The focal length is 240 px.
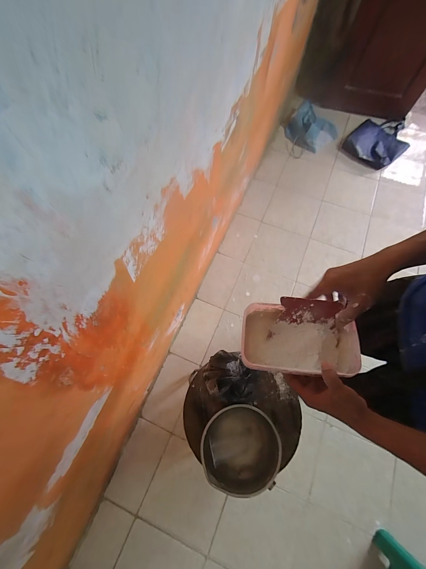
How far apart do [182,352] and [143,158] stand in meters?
0.953

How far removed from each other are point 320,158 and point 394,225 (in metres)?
0.682

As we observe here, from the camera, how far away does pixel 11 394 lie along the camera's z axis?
0.999ft

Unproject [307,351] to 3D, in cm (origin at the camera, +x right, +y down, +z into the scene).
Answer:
(16.5, 11.6, 41.0)

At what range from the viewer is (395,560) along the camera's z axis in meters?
0.794

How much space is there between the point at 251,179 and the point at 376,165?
0.932 meters

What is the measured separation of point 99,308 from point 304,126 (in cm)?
208.5

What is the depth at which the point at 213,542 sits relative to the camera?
0.892 meters

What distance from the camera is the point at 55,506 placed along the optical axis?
0.571 meters

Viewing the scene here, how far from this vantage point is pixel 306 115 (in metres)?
1.848

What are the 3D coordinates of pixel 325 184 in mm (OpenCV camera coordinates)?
(774, -685, 1622)

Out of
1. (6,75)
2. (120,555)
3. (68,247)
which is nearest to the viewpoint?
(6,75)

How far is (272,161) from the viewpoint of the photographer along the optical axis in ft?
5.367

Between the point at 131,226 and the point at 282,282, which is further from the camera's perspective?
the point at 282,282

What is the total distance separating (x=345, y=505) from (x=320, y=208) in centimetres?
149.4

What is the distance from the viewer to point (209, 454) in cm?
57.6

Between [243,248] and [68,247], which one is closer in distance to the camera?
[68,247]

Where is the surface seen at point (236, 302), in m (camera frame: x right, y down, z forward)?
(0.124, 0.095, 1.261)

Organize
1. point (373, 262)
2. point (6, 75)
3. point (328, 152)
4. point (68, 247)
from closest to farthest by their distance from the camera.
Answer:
point (6, 75) → point (68, 247) → point (373, 262) → point (328, 152)

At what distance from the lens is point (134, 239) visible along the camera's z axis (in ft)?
1.499

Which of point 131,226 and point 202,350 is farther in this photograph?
point 202,350

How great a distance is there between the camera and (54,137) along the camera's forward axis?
0.235 metres

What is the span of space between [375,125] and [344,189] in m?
0.785
